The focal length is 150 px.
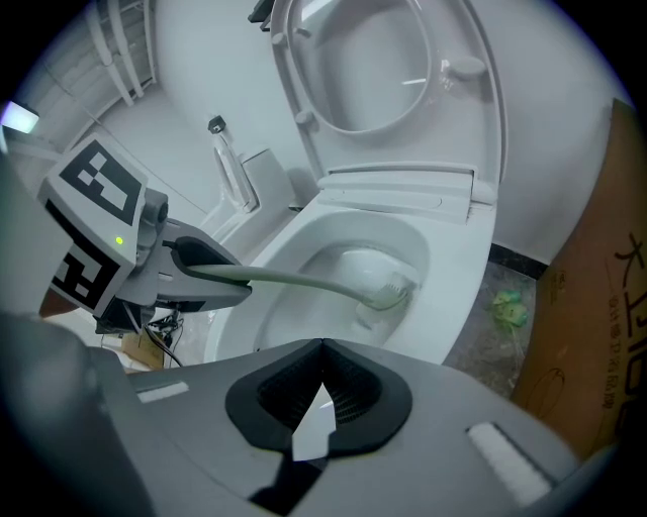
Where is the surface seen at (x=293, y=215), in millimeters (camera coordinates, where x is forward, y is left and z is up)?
(917, 183, 281)

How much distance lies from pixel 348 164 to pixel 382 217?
0.493 ft

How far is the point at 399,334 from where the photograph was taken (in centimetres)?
12.4

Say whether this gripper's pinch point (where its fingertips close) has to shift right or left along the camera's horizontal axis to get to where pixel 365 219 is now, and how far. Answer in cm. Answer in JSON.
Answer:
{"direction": "right", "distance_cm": 8.7}

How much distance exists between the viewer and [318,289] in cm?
39.3

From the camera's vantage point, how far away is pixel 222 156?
56.6 centimetres

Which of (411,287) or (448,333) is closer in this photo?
(448,333)

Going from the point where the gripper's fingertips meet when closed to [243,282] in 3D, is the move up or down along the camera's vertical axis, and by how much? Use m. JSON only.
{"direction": "up", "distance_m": 0.029}

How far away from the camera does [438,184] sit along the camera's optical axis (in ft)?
0.58

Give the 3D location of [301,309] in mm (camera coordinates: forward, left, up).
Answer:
(364, 53, -120)

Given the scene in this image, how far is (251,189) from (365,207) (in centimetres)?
64.9

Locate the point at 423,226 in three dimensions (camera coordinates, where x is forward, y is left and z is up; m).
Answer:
(0.185, -0.137, 0.047)

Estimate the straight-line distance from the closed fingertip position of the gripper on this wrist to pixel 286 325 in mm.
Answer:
265

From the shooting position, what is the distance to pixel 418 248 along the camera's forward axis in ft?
0.65

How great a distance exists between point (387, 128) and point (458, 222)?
6.63 inches

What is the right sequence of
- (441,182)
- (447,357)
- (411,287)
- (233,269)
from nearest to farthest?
(447,357) → (233,269) → (441,182) → (411,287)

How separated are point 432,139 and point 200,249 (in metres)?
0.33

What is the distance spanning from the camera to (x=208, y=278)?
0.408 feet

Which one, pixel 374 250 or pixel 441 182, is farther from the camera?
pixel 374 250

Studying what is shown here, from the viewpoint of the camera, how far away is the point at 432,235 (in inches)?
6.70

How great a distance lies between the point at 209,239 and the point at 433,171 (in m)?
0.33

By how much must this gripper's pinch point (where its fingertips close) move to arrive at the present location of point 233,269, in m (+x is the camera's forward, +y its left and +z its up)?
(0.042, 0.089, 0.044)

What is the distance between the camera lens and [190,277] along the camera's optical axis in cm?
10.7

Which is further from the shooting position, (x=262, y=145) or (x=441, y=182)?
(x=262, y=145)

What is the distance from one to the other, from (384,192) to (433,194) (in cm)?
8.2

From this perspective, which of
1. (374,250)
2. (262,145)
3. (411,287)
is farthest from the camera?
(262,145)

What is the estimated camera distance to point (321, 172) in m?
0.36
